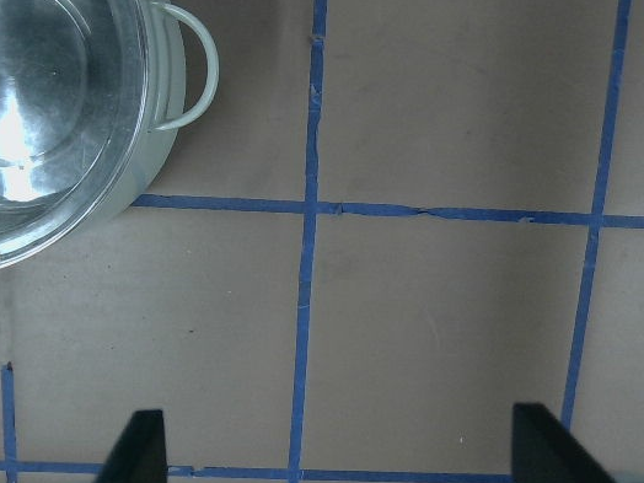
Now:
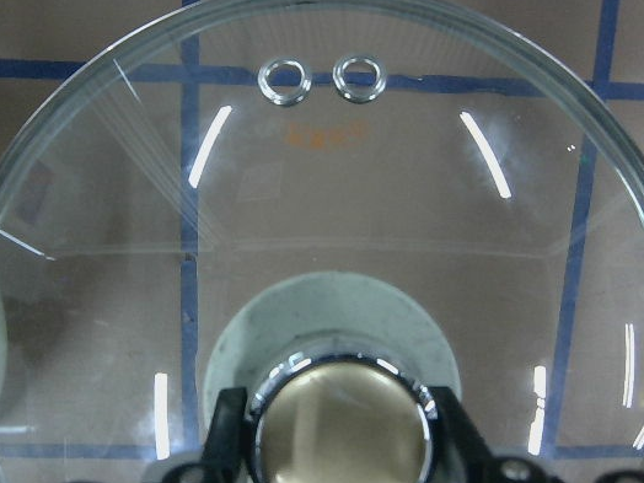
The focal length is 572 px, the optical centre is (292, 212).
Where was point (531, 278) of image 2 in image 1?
[584, 65]
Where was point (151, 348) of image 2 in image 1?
[284, 116]
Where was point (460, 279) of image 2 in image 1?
[528, 65]
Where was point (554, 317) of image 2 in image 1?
[603, 97]
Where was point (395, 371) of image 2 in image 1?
out of view
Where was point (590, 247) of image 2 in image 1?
[631, 36]
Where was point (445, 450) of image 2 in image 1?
on the gripper
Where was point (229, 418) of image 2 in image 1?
on the gripper
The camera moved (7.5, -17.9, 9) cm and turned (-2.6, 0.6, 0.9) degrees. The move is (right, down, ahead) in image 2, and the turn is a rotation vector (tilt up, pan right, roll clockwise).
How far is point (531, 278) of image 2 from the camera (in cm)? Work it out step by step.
Same point in image 1: (584, 65)
Lens distortion: small
With the camera's turn undone = (584, 65) rotated by (2.6, -0.6, -0.9) degrees = (578, 33)
Disparity in y = 33 - 278 = -245 px
Pixels from centre = 33 - 212 = -179 px
Depth = (focal length * move down - pixels from centre * move ahead) / disparity = (572 * (-17.9) - (-179) * 9) / (-245) = (-10238.8 - (-1611)) / (-245) = -8627.8 / (-245) = 35.2 cm
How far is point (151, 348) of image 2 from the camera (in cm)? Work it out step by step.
Same point in image 1: (284, 116)
Lens distortion: small
With the camera's turn undone = (284, 116) rotated by (2.6, -0.6, -0.9) degrees = (276, 89)
Disparity in y = 89 - 348 = -259 px
Pixels from centre = 89 - 212 = -123 px
Depth = (focal length * move down - pixels from centre * move ahead) / disparity = (572 * (-17.9) - (-123) * 9) / (-259) = (-10238.8 - (-1107)) / (-259) = -9131.8 / (-259) = 35.3 cm
